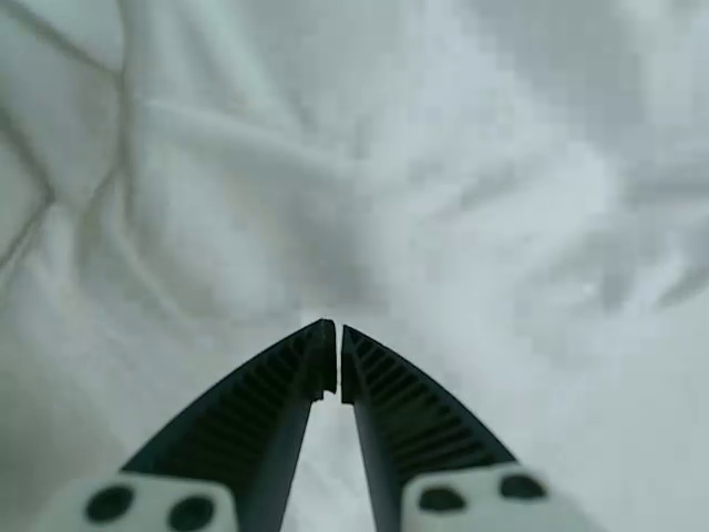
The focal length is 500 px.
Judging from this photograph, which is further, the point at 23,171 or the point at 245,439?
the point at 23,171

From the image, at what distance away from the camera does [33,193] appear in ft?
0.451

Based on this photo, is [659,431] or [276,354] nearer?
[276,354]

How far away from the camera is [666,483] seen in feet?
0.593

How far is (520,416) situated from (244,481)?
0.375 ft

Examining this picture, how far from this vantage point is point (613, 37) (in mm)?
144

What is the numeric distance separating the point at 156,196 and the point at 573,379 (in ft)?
0.469

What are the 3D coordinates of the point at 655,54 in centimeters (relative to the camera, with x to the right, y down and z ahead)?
(8.6, -6.2, 14.7)

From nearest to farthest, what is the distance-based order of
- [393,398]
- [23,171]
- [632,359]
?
[393,398], [23,171], [632,359]

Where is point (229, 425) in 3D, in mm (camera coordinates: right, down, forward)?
(-25, 30, 93)

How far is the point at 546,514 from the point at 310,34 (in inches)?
4.93

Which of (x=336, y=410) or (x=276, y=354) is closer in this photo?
(x=276, y=354)

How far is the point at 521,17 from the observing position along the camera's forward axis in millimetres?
142

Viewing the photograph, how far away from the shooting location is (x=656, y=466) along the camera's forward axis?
0.178 meters

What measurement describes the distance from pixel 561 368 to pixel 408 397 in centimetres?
8.6

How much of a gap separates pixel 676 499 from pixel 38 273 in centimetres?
22.6

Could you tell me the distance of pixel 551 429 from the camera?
17.1 cm

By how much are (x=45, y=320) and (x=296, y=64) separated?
0.101 metres

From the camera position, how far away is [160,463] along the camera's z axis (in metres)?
0.084

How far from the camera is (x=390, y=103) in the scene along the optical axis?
0.143 meters

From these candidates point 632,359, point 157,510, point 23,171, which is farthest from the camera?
point 632,359

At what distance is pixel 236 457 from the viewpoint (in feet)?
0.283

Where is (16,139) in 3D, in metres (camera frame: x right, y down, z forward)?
(-0.093, -0.034, 0.134)
